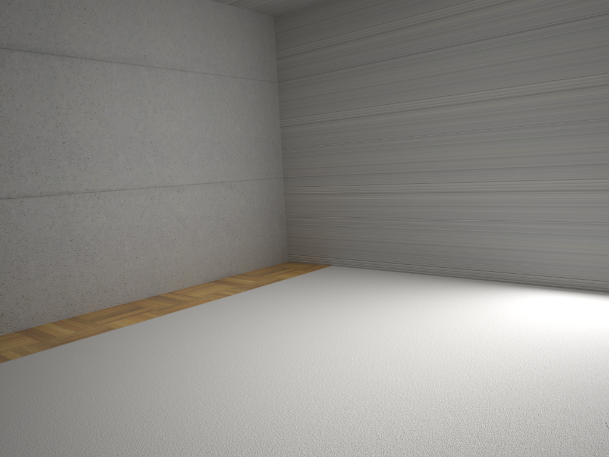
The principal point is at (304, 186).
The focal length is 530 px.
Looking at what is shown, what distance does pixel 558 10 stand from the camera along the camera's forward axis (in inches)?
179

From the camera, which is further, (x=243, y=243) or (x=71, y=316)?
(x=243, y=243)

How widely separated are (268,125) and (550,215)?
341cm

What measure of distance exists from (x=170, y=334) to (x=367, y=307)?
5.27 ft

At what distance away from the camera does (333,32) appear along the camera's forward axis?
6110mm

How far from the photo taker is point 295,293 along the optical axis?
5.04 m

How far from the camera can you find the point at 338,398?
8.90 ft

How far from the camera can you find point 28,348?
383 cm

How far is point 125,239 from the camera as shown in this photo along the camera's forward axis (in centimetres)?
506

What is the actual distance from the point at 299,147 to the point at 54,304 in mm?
3279

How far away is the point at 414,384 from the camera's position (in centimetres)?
283

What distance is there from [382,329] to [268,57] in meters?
4.00

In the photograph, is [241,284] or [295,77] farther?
[295,77]

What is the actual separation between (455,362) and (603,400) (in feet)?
2.59

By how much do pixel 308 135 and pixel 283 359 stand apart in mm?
3579

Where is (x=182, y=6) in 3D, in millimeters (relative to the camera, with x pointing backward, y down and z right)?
(-5636, -1930, -1304)

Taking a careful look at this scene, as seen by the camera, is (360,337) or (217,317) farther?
(217,317)

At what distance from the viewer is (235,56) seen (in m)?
6.20

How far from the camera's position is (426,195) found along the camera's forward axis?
547cm

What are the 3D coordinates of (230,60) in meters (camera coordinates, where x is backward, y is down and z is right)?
(-6.13, -1.46, -0.86)

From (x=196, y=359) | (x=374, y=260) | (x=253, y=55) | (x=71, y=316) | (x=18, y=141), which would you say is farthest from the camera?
(x=253, y=55)

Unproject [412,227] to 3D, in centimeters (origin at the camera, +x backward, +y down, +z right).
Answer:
(-560, 44, 115)

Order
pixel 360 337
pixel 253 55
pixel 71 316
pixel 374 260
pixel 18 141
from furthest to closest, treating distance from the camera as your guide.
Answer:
1. pixel 253 55
2. pixel 374 260
3. pixel 71 316
4. pixel 18 141
5. pixel 360 337
